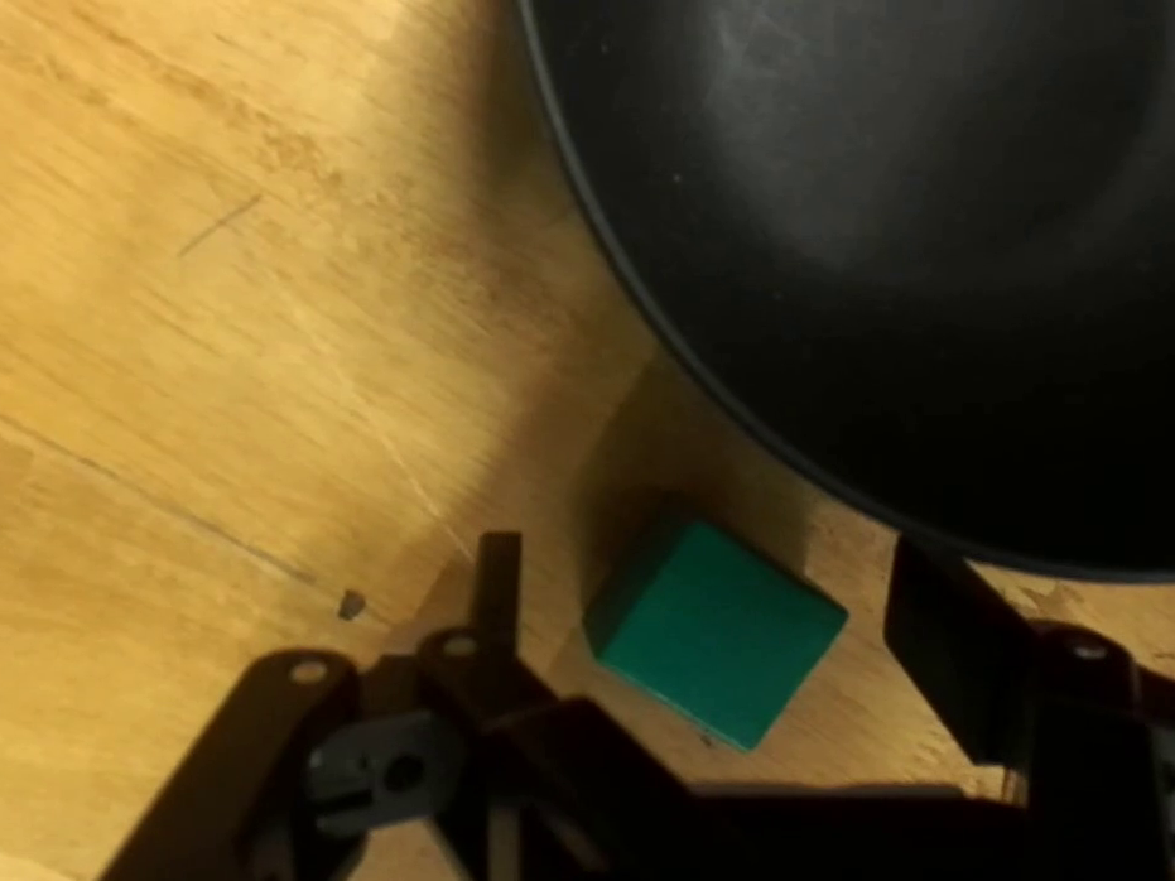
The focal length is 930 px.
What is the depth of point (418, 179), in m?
0.171
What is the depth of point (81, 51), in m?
0.165
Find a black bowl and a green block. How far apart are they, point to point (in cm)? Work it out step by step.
Black bowl: at (932, 254), depth ~ 17.0 cm
Green block: at (722, 638), depth ~ 16.5 cm
Difference in the image plane ~ 8.0 cm
Depth difference = 17.0 - 16.5 = 0.5 cm
Distance = sqrt(difference in the image plane**2 + depth difference**2) = sqrt(8.0**2 + 0.5**2) = 8.0 cm
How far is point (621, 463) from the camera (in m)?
0.180
